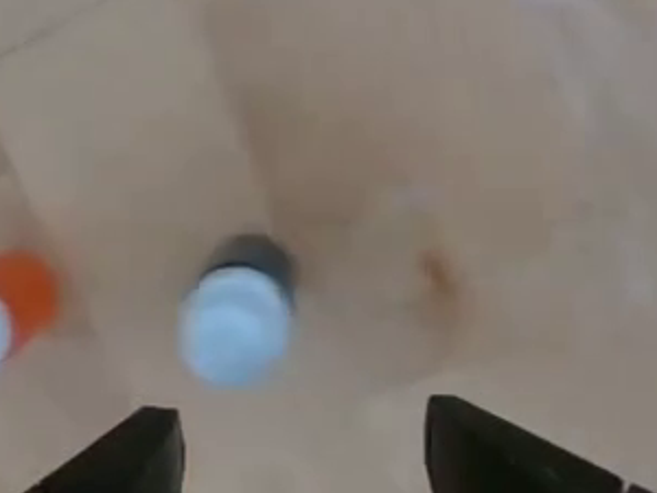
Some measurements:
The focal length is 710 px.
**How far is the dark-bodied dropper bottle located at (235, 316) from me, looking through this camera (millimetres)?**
It's roughly 110 millimetres from the lens.

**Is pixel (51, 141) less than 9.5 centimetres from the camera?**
No.

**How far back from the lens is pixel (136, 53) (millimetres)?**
I'd estimate 138 millimetres.

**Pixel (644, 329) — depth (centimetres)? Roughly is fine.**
15 centimetres, roughly.

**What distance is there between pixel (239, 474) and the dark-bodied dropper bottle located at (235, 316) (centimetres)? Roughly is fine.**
My estimate is 7 centimetres.

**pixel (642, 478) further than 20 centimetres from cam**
No.

